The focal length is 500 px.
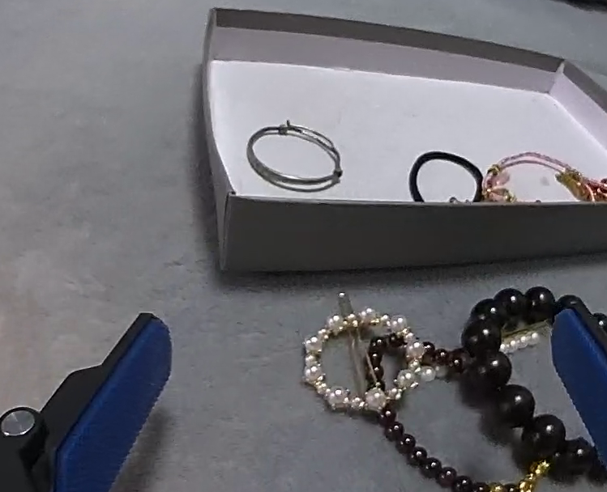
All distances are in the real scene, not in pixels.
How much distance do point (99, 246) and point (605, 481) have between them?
0.203 meters

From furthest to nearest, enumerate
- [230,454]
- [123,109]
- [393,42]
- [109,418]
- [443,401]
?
[393,42]
[123,109]
[443,401]
[230,454]
[109,418]

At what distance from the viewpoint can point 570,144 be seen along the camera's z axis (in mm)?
319

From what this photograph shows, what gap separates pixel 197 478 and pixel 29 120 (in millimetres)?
196

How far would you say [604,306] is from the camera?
204mm

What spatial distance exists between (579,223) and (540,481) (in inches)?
4.78

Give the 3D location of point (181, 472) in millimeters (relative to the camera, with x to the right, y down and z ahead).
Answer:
(-35, 64, 127)

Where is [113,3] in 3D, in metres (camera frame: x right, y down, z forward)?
(-0.166, -0.196, 0.363)

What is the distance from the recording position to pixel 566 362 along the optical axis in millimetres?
103

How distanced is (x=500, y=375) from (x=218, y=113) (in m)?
0.191

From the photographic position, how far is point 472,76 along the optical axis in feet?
1.160

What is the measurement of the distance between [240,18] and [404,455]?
0.267 meters

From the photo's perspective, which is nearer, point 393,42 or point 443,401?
point 443,401

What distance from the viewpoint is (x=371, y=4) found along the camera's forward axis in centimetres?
48.2

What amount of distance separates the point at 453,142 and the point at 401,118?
3.5 cm

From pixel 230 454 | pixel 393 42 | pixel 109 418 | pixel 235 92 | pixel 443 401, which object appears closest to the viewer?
pixel 109 418

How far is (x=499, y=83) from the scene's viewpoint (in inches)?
14.24

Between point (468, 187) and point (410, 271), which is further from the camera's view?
point (468, 187)

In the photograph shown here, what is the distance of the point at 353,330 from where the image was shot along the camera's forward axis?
176 millimetres

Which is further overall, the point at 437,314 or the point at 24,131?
the point at 24,131

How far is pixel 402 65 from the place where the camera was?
336 mm

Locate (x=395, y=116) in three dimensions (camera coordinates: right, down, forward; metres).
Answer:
(0.056, -0.079, 0.294)

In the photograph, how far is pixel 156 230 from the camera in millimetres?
194
